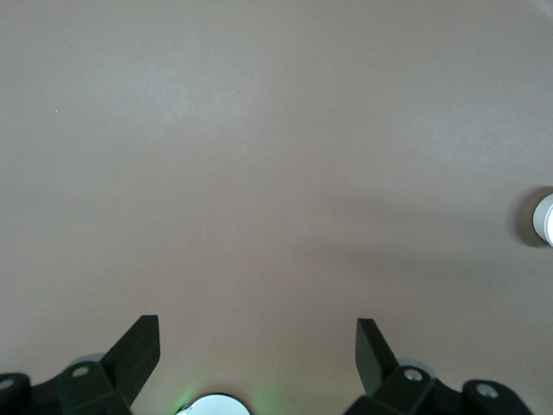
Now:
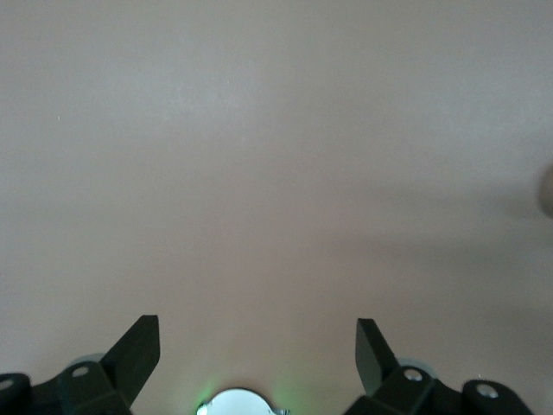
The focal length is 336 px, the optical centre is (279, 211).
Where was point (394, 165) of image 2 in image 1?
[386, 183]
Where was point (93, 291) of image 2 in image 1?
[78, 289]
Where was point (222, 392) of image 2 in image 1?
[202, 398]
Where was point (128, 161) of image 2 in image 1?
[126, 159]
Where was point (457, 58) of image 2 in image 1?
[451, 88]
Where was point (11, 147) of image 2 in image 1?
[4, 136]
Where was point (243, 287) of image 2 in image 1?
[232, 292]
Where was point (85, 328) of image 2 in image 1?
[65, 326]
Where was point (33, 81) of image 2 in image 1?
[33, 72]
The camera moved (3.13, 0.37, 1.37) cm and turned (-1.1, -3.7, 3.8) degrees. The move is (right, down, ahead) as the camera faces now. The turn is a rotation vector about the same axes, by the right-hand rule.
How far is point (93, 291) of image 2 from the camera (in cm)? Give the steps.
Same point in image 1: (78, 289)
Lens distortion: small
Corrected for the turn = (78, 289) rotated by (1.1, 3.7, -3.8) degrees = (112, 292)
Parallax in x = 112 - 93 = 19 px
Pixels from centre = 112 - 279 = -167 px
Depth = (focal length * move right - pixels from centre * move ahead) / parallax = (336 * 3.13 - (-167) * 1.37) / 19 = (1051.68 - (-228.79)) / 19 = 1280.47 / 19 = 67.4 cm
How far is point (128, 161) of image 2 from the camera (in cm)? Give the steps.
Same point in image 1: (126, 159)
Lens distortion: small
Corrected for the turn = (126, 159) rotated by (1.1, 3.7, -3.8) degrees = (148, 163)
Parallax in x = 148 - 128 = 20 px
Pixels from centre = 148 - 279 = -131 px
Depth = (focal length * move right - pixels from centre * move ahead) / parallax = (336 * 3.13 - (-131) * 1.37) / 20 = (1051.68 - (-179.47)) / 20 = 1231.15 / 20 = 61.6 cm
